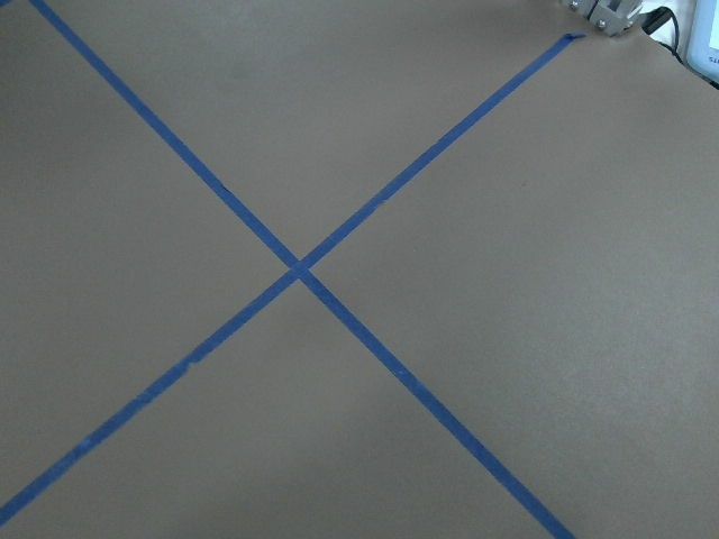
Estimate the true distance between point (285, 373) and point (565, 128). Report lengths in m. Format: JSON Answer: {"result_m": 0.317}
I need to know: is point (565, 128) nearer the camera than point (155, 423) is? Format: JSON Answer: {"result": false}
Estimate how far from the lens point (631, 252) is. Report lengths in m. Format: JSON Answer: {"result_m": 0.411}
Could you estimate how far point (285, 373) is from the camera (m)? Format: JSON Answer: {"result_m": 0.365}
